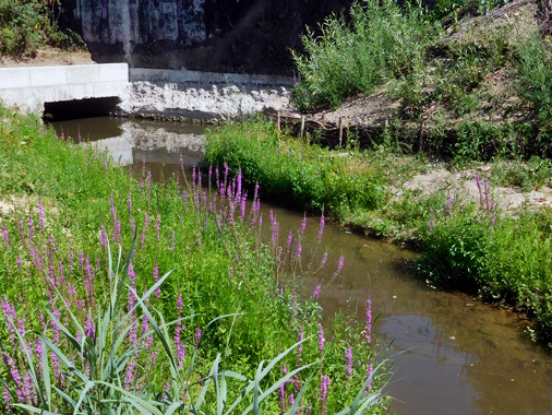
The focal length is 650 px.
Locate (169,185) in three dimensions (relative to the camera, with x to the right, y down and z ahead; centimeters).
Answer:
(-132, -28, 813)

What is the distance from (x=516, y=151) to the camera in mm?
9680

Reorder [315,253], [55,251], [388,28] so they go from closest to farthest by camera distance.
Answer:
1. [55,251]
2. [315,253]
3. [388,28]

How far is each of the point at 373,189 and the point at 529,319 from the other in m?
3.29

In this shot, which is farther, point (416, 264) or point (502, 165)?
point (502, 165)

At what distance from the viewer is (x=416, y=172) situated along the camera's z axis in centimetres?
986

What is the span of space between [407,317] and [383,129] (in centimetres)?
513

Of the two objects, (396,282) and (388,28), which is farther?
(388,28)

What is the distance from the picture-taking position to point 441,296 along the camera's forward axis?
690cm

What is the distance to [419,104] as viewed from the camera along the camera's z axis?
443 inches

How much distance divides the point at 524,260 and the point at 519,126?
3.85m

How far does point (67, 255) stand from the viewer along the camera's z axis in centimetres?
534

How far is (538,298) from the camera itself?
6.25m

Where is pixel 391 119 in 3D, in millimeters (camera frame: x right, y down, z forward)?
(1972, -1503, 11229)

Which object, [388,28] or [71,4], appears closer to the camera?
[388,28]

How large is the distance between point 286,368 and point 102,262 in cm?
214

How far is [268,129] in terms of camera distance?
456 inches

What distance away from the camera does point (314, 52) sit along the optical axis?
14.2 metres

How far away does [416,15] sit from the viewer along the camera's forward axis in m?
13.9

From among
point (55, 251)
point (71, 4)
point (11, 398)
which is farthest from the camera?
point (71, 4)

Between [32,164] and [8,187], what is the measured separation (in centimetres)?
98

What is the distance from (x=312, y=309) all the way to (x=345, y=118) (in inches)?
289

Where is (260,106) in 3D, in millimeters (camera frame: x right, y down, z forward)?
(-399, -2548, 16554)
